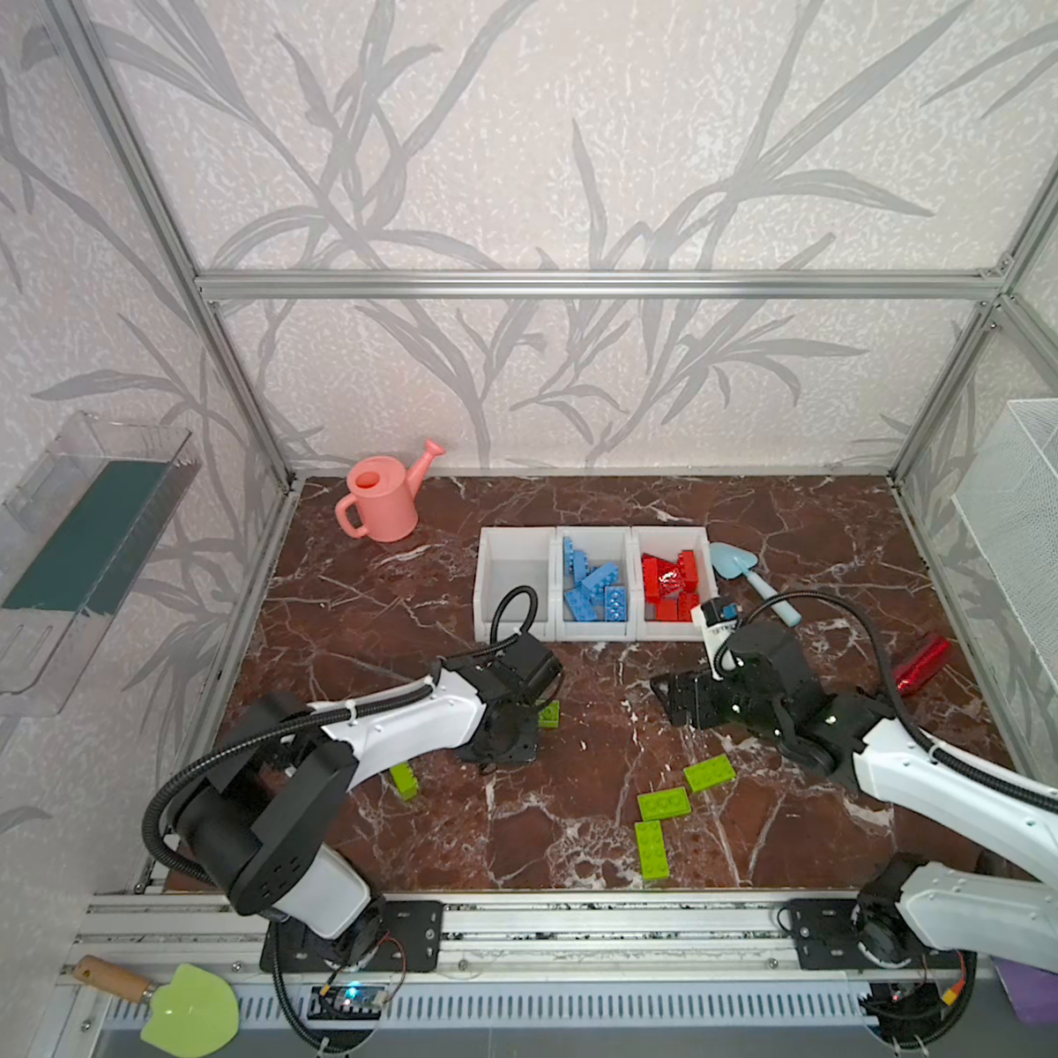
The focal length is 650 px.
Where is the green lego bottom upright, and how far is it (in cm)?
(655, 858), 79.3 cm
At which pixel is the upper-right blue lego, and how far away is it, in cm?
(613, 602), 99.9 cm
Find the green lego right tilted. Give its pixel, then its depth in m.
(708, 773), 0.868 m
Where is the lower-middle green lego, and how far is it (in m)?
(661, 803), 0.839 m
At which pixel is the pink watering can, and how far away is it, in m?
(381, 504), 1.067 m
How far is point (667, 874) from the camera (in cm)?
78.3
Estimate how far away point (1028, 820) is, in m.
0.468
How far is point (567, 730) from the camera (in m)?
0.916
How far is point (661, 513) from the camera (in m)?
1.168
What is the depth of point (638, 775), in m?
0.874
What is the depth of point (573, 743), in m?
0.902
